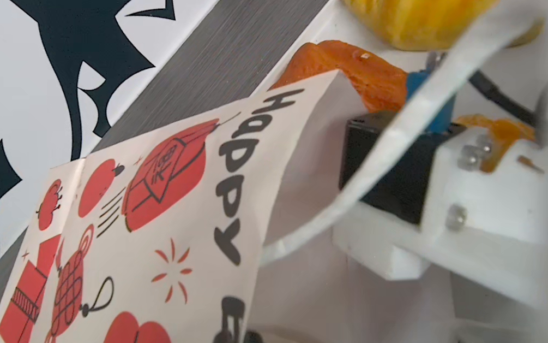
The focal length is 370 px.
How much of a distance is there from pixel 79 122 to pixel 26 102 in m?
0.066

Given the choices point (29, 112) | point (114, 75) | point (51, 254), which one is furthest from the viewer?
point (114, 75)

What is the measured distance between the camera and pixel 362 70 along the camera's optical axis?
29.1 centimetres

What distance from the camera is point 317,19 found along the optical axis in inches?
13.97

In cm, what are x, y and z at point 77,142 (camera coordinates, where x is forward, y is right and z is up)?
(46.4, -26.5, 3.7)

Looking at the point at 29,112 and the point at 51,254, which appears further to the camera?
the point at 29,112

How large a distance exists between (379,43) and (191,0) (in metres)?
0.269

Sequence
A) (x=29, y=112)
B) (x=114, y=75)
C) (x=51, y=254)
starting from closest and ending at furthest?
(x=51, y=254) → (x=29, y=112) → (x=114, y=75)

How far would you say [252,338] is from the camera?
8.9 centimetres

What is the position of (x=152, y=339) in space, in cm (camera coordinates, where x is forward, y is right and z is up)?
(10.5, -3.5, -4.5)

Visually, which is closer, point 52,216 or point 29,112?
point 52,216

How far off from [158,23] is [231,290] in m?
0.440

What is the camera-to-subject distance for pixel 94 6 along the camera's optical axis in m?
0.395

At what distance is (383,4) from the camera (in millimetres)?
290

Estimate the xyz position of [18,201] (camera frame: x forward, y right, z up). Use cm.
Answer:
(45.3, -34.0, -3.7)

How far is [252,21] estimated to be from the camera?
0.412 meters

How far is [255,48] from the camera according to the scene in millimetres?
394

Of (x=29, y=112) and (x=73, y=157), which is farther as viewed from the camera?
(x=73, y=157)

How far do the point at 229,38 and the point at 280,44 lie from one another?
7.3 centimetres

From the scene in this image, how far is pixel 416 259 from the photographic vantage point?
128 millimetres

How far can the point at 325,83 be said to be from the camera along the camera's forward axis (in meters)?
0.115

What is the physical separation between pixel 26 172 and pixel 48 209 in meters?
0.290

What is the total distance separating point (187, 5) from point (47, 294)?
394 mm
